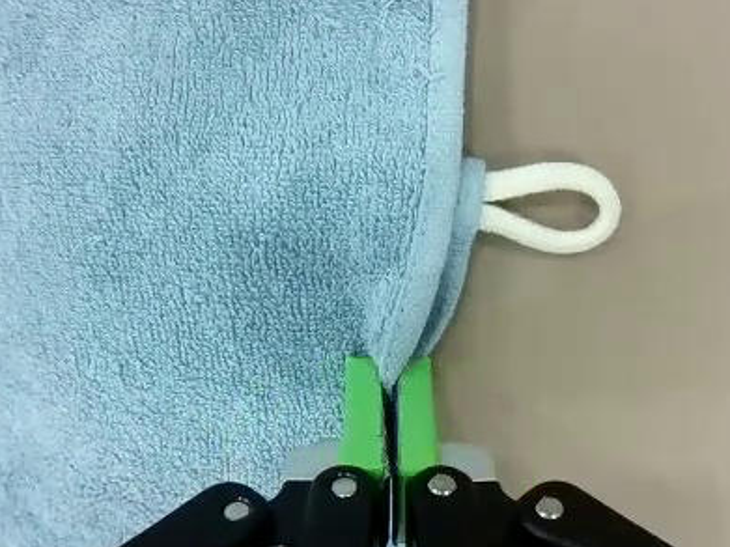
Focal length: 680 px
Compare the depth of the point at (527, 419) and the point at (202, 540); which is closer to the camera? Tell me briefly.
That's the point at (202, 540).

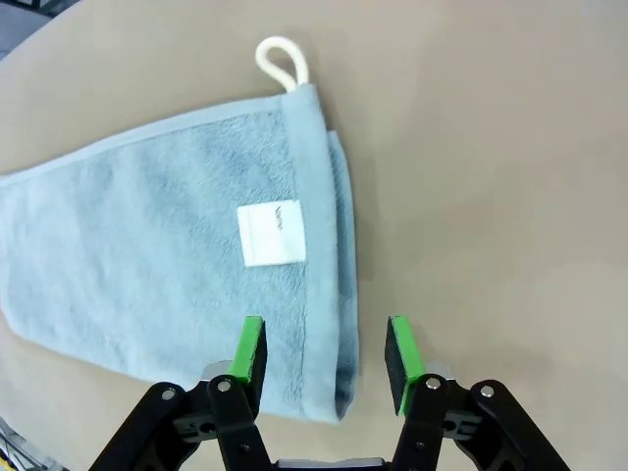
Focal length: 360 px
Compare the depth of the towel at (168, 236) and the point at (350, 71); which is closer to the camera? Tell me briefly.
That's the point at (350, 71).

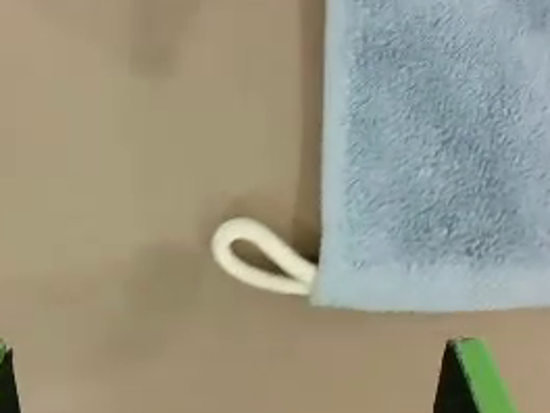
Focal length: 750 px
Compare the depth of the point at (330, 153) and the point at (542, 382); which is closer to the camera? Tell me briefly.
That's the point at (330, 153).

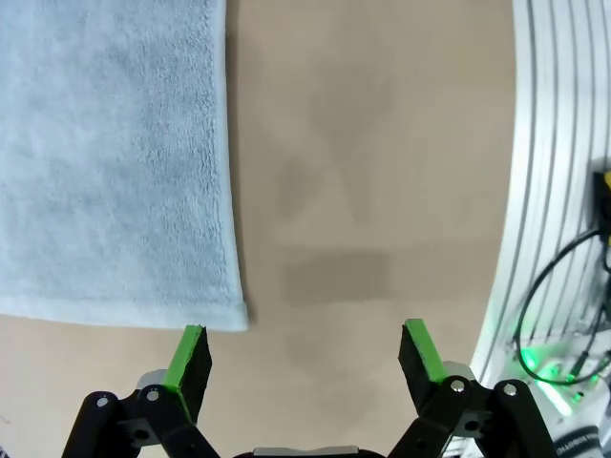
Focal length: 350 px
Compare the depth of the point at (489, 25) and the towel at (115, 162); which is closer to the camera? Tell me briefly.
That's the point at (489, 25).

